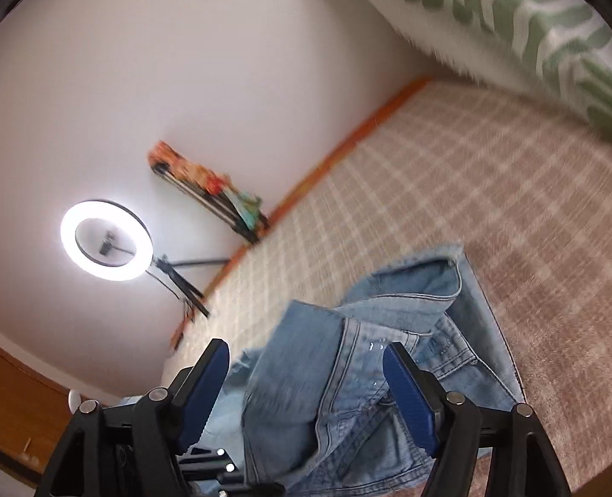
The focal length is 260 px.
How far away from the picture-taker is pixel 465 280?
0.662 ft

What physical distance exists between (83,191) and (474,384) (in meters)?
0.844

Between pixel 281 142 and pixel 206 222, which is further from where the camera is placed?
pixel 206 222

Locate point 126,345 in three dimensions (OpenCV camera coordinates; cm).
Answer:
(-79.3, 41.2, 91.4)

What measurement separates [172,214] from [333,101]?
0.476 m

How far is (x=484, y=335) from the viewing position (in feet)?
0.539

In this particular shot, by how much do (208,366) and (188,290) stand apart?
0.620m

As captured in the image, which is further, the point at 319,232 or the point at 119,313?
the point at 119,313

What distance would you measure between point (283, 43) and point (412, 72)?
11.38 inches

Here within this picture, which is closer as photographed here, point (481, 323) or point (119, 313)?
point (481, 323)

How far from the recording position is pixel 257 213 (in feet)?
1.977

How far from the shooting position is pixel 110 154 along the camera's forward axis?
1.584 feet

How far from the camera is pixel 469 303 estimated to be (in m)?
0.188

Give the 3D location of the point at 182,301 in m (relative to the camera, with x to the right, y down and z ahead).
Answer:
(-0.407, 0.168, 0.792)

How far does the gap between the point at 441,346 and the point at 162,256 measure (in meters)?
0.731

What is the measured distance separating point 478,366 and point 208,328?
0.589m

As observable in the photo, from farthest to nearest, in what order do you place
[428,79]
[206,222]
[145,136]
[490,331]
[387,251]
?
[206,222] > [145,136] > [428,79] > [387,251] > [490,331]

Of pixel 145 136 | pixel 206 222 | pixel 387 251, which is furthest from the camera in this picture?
pixel 206 222

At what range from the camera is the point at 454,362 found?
6.57 inches

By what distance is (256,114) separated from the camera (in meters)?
0.510

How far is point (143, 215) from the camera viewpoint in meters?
0.600

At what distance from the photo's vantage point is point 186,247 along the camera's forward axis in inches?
26.96

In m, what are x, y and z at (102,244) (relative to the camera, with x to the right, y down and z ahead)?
(-0.570, -0.024, 0.585)
